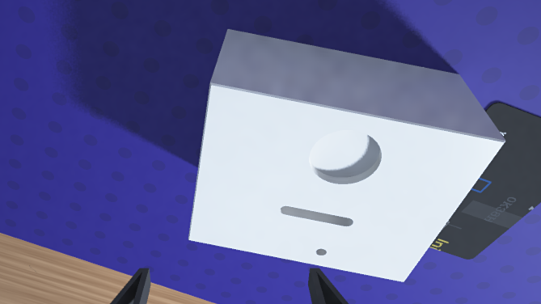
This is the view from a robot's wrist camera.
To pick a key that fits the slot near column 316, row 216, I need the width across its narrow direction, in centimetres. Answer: 0.5
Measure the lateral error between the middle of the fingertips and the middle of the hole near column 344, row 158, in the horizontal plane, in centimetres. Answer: 4.0
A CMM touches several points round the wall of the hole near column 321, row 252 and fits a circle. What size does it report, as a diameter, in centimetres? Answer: 0.4
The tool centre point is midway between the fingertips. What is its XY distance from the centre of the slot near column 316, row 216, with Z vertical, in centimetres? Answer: 2.9
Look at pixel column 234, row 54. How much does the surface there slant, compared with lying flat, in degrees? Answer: 90
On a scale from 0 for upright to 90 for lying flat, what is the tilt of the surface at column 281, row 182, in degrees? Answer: 90
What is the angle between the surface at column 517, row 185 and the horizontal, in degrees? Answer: 0
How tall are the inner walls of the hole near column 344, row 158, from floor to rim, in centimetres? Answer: 0.3
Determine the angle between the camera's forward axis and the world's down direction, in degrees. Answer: 39
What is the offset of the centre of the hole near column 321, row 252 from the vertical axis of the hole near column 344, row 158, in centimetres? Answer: 4.9
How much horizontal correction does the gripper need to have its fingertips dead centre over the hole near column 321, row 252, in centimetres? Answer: 4.3
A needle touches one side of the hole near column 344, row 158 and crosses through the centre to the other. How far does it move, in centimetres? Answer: 2.3
